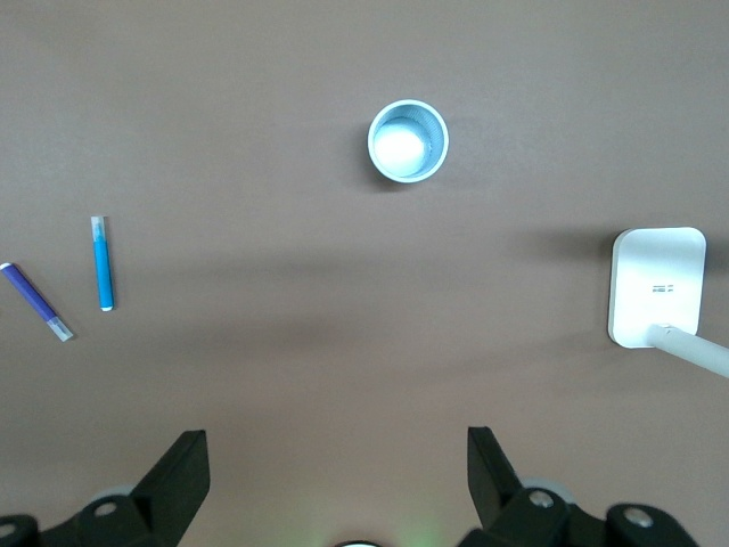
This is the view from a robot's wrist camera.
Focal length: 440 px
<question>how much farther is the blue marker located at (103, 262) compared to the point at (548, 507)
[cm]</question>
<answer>50.3</answer>
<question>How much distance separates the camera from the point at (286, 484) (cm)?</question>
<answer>67.7</answer>
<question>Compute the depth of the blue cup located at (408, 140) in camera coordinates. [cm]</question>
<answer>57.7</answer>
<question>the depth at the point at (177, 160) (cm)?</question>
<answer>58.7</answer>
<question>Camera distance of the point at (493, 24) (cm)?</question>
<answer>55.5</answer>
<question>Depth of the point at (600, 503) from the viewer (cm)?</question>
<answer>68.0</answer>
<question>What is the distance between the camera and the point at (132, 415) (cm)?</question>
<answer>65.6</answer>
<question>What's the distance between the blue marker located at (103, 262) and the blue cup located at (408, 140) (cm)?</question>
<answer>44.8</answer>
